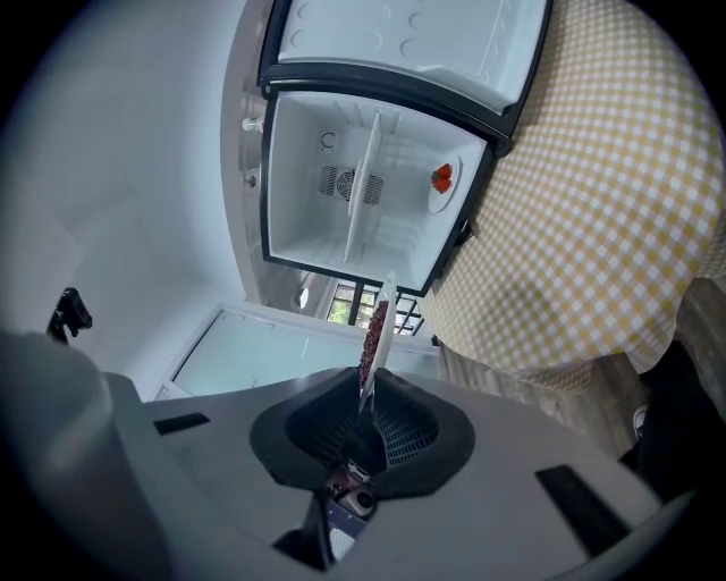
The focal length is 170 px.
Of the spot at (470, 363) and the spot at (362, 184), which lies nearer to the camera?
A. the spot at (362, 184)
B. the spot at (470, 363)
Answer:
A
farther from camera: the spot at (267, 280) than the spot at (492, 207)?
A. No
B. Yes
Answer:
B
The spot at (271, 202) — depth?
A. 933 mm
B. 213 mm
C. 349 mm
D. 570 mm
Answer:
C
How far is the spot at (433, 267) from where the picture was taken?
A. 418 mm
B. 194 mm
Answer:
A
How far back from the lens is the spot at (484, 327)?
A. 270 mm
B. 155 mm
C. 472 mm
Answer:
A
